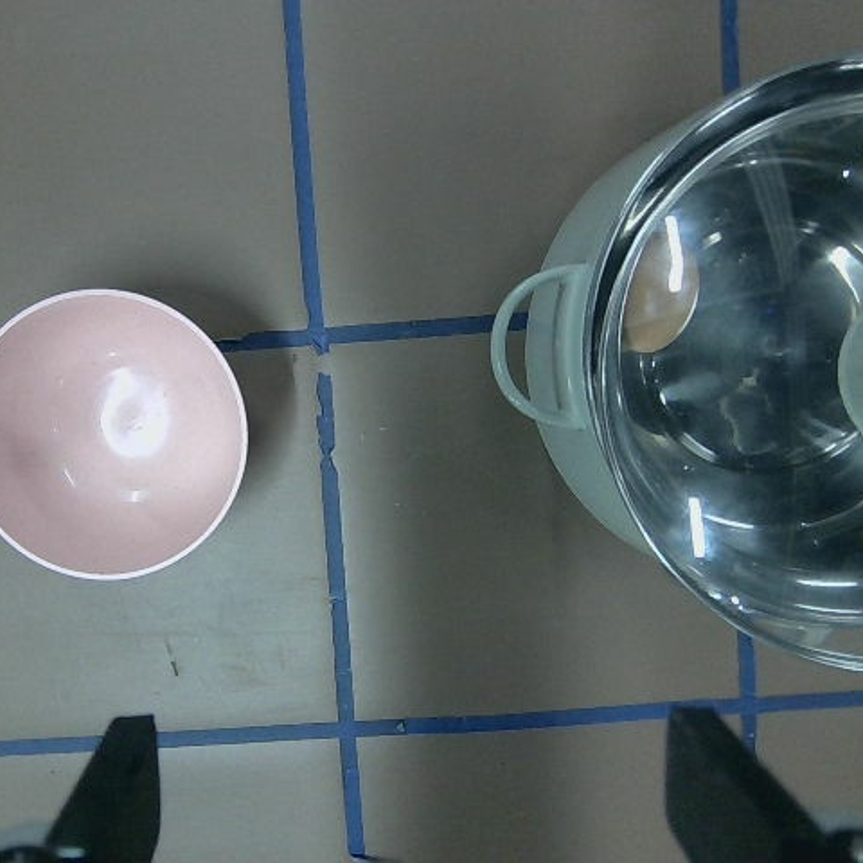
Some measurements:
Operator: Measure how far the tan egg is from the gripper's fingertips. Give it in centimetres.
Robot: The Euclidean distance from the gripper fingertips to the tan egg is 33.3 centimeters.
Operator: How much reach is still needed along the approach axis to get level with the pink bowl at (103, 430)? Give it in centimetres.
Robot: Only counting the approach direction, the pink bowl is forward of the fingertip plane by 32.8 centimeters.
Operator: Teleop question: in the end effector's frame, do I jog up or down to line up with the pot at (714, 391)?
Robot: In the gripper's own frame, the vertical direction toward the pot at (714, 391) is up.
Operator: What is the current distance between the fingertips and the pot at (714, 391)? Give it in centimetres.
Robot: The Euclidean distance from the gripper fingertips to the pot is 34.7 centimeters.
